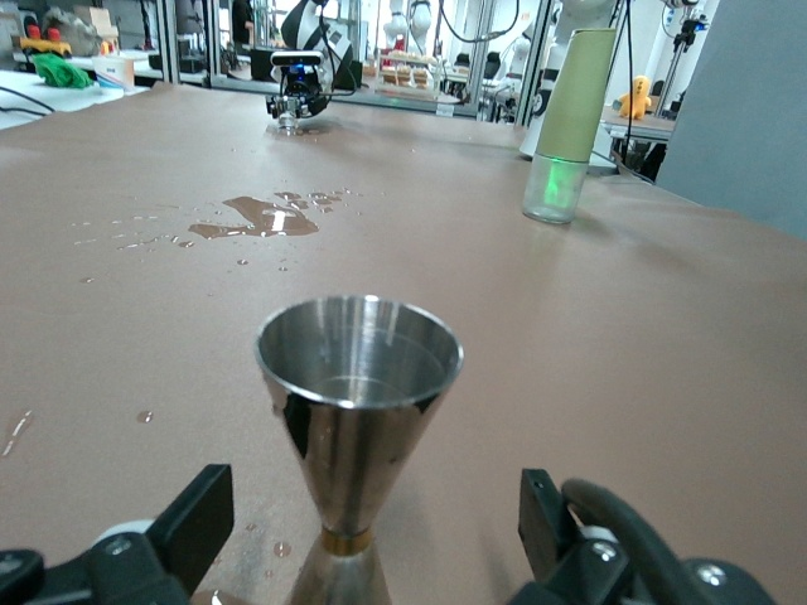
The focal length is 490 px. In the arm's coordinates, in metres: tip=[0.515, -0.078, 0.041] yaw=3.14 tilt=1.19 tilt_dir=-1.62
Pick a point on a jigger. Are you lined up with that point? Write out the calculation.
Jigger: pixel (359, 368)
Where the gripper would land if lowered straight down: (376, 492)
Gap right in the picture ≈ -0.008 m
Gap up in the picture ≈ -0.007 m, ignoring height (the point only appears above the landing spot because of the viewpoint)
Picture right, in the arm's axes = (cos(yaw), sin(yaw)) = (cos(3.14), sin(3.14)) = (-1.000, 0.002)
Picture up, in the arm's axes = (-sin(yaw), cos(yaw)) = (-0.002, -1.000)
Move = gap right × picture right + gap up × picture up = -0.008 × (-1.000, 0.002) + (-0.007) × (-0.002, -1.000) = (0.008, 0.007) m
New position = tip + move = (0.515, -0.078) + (0.008, 0.007) = (0.523, -0.071) m
Distance to move = √(0.008² + 0.007²) = 0.011 m
Lined up (within 0.02 m)? 0.011 < 0.02, so yes
